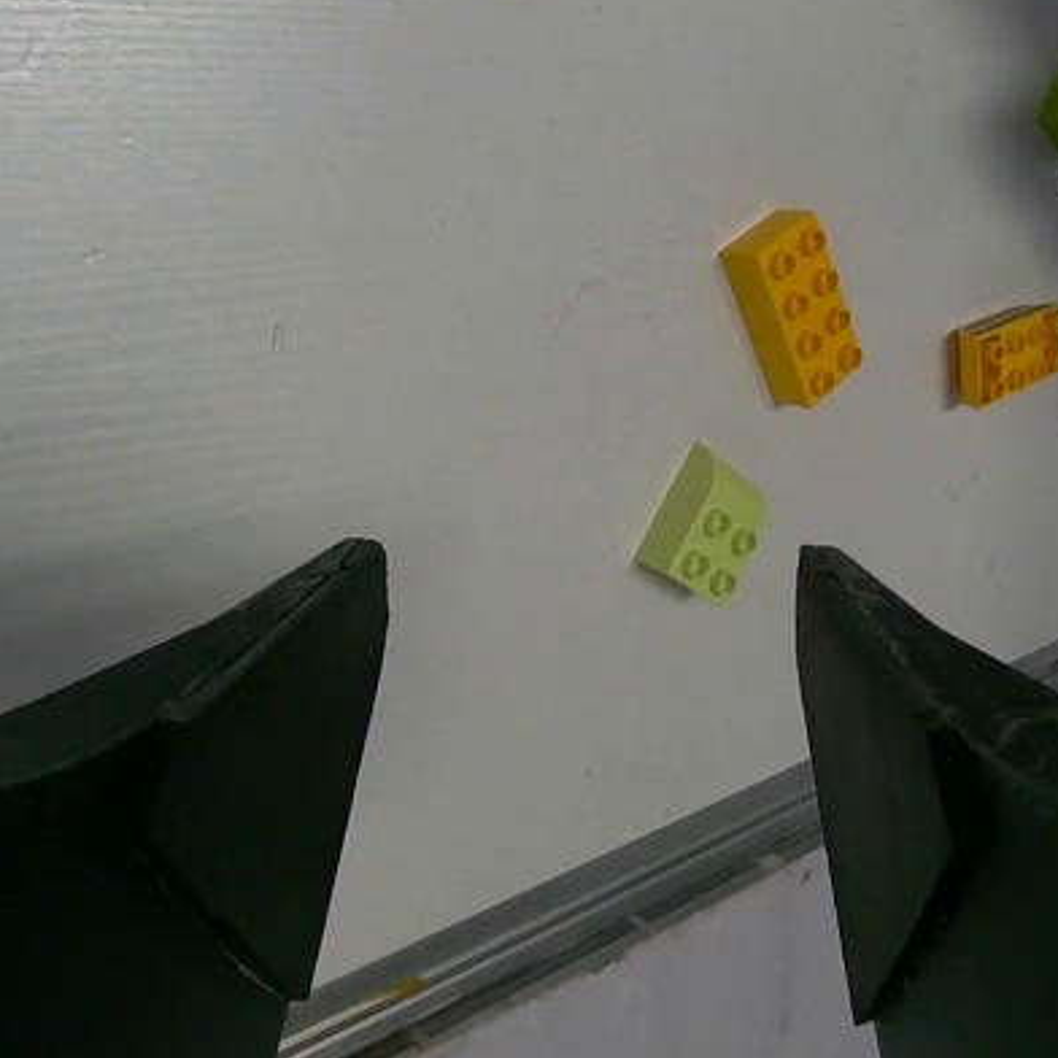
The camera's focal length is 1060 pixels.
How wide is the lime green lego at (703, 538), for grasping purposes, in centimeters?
3.7 cm
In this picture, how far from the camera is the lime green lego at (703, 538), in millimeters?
364 mm
